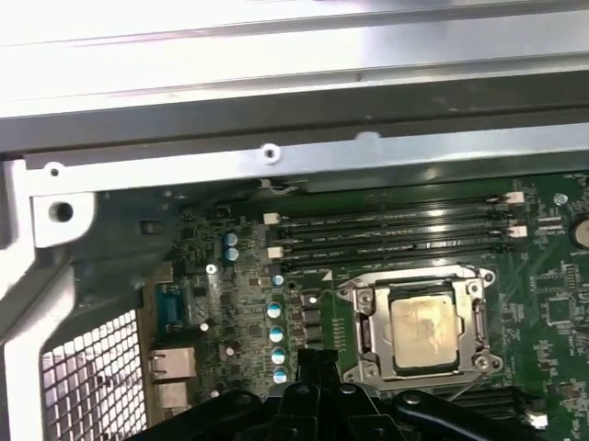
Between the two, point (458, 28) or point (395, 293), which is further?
point (458, 28)

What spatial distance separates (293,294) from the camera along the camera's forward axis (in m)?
0.232

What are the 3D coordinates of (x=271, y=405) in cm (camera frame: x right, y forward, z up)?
(-0.6, 10.9, -5.4)

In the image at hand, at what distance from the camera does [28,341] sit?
3.90 inches

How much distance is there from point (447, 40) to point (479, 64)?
29 mm

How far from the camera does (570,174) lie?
235mm

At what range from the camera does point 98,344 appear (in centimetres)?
15.6

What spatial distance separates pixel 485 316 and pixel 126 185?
22.7 cm

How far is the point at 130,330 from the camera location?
0.187 metres

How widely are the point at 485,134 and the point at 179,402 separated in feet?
0.662

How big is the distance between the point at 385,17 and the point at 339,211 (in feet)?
0.483

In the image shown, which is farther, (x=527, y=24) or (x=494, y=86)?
(x=527, y=24)

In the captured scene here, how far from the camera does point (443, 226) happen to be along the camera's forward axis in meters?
0.232

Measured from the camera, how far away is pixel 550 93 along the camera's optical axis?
0.084 metres

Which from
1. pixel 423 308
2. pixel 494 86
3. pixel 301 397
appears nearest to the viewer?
pixel 494 86

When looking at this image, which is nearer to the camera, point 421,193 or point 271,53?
point 421,193

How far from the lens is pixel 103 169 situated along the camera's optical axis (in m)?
0.084

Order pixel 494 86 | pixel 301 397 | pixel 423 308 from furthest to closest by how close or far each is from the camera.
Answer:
1. pixel 423 308
2. pixel 301 397
3. pixel 494 86

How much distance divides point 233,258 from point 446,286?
0.136 meters

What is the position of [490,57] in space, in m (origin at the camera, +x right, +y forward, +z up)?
(0.142, 0.259, 0.120)

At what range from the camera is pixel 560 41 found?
0.259 metres

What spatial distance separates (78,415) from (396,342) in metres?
0.170

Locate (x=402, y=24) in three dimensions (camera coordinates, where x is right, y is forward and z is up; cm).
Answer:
(7.9, 25.9, 14.4)
